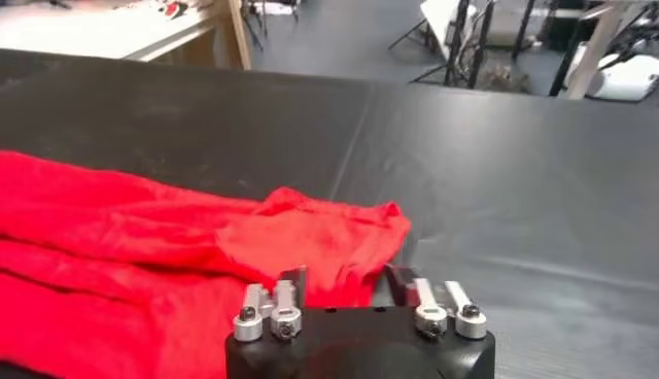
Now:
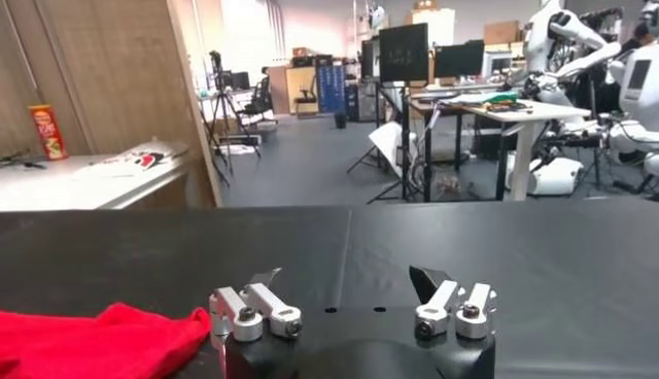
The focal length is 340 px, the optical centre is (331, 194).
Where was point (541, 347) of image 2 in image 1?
[527, 246]
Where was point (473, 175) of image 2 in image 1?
[530, 67]
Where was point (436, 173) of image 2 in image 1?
[488, 59]
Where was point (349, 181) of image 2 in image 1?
[389, 58]
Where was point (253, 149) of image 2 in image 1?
[291, 10]
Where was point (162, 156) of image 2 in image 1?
[186, 5]
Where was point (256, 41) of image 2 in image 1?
out of view
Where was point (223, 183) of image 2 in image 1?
[256, 46]
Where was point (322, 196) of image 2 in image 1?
[359, 71]
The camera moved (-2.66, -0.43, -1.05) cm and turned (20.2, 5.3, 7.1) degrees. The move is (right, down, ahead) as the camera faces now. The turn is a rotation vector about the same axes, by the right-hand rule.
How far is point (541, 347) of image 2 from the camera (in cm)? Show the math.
Match in image 1: (527, 246)
Lens distortion: small
With the camera's turn undone = (527, 246) rotated by (-20.2, -5.3, -7.1) degrees = (518, 349)
Parallax in x = 518 - 541 = -23 px
Pixels from centre = 518 - 331 = 187 px
Depth = (focal length × move right - pixels from centre × move ahead) / parallax = (340 × (-2.66) - 187 × (-1.05)) / (-23) = (-904.4 - (-196.35)) / (-23) = -708.05 / (-23) = 30.8 cm
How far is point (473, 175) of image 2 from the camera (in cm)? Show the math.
Match in image 1: (530, 67)
Lens distortion: small
With the camera's turn undone = (530, 67) rotated by (-20.2, -5.3, -7.1) degrees = (469, 176)
Parallax in x = 469 - 473 = -4 px, too small to triangulate
Depth ≈ 317.7 cm
